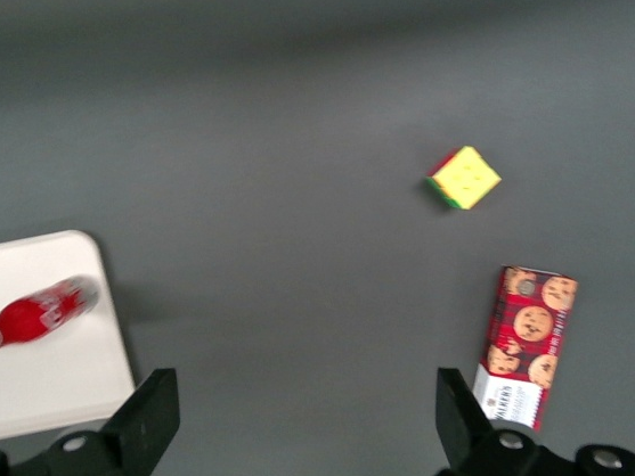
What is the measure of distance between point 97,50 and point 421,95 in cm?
42.3

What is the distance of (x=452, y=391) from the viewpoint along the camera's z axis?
0.400 feet

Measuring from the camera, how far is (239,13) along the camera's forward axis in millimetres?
554

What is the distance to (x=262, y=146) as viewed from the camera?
579mm

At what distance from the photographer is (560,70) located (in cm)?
55.8

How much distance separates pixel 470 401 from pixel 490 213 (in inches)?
20.48

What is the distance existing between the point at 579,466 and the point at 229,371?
0.584m

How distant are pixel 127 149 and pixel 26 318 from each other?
0.772ft

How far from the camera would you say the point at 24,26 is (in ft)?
1.838

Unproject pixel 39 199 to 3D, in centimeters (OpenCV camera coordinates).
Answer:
(-37.3, -5.1, 59.4)

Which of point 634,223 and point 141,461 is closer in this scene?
point 141,461

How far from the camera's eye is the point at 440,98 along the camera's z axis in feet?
1.856

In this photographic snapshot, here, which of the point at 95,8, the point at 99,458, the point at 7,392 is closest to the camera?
the point at 99,458

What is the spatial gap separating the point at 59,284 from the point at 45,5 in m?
0.357

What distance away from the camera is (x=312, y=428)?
63.9 cm

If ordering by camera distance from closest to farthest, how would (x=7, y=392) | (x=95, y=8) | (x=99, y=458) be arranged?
(x=99, y=458)
(x=95, y=8)
(x=7, y=392)

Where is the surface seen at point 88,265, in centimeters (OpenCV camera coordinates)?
(-31.1, 3.8, 60.4)

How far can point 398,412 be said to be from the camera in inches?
24.92

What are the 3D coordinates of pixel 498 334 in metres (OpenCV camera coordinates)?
(0.240, 0.127, 0.576)

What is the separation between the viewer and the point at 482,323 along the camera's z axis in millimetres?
611

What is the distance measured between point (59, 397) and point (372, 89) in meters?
0.612

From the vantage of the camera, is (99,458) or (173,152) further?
(173,152)
